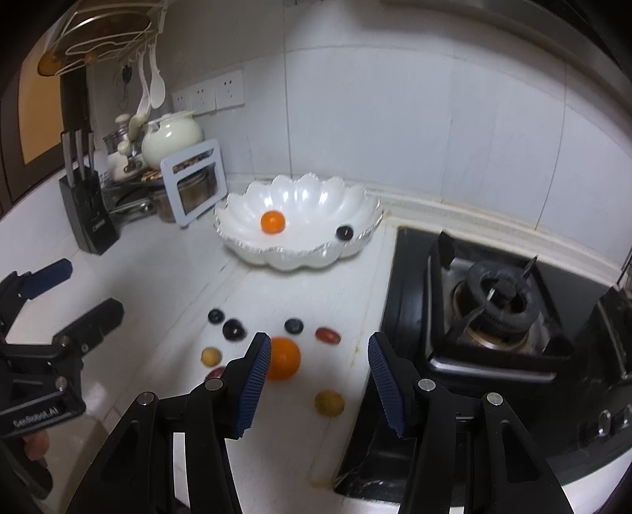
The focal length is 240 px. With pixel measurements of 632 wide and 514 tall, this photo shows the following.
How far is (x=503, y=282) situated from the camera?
255 millimetres

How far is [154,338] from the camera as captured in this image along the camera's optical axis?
0.868 ft

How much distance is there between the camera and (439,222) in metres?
0.468

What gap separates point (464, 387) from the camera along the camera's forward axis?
0.204m

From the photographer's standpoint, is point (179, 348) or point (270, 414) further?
point (179, 348)

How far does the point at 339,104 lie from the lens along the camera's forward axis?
1.310 ft

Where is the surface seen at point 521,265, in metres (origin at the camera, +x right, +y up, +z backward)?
(0.321, 0.009, -0.289)

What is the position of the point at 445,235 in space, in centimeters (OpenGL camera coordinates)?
(18.6, 5.2, -32.3)

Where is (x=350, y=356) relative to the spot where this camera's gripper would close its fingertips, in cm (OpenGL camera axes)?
(3.3, -5.7, -12.4)

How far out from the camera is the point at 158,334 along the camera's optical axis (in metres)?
0.269

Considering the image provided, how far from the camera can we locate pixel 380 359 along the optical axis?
0.315 ft

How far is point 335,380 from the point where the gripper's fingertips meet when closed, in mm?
128

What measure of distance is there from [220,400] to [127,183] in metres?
0.652

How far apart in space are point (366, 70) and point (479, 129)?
0.241 metres

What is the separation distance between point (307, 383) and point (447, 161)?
0.455 metres

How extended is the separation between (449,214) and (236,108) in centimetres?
54.2

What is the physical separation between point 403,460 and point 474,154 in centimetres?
50.0

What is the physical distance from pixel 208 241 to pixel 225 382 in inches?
16.52

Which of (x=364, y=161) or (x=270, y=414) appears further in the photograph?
(x=364, y=161)

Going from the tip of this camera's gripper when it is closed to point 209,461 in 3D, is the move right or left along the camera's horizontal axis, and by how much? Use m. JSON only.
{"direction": "left", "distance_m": 0.029}

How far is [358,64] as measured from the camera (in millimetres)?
332

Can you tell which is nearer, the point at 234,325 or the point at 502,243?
the point at 234,325

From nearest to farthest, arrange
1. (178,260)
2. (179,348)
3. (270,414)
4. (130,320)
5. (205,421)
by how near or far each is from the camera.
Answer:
1. (205,421)
2. (270,414)
3. (179,348)
4. (130,320)
5. (178,260)

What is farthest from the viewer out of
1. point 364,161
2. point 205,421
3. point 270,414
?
point 364,161

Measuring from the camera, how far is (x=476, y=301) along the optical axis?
238mm

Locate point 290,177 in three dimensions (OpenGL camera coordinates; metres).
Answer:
(-0.068, 0.220, -0.543)

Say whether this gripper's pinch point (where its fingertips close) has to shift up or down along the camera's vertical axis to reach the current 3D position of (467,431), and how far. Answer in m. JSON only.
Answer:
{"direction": "down", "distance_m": 0.018}
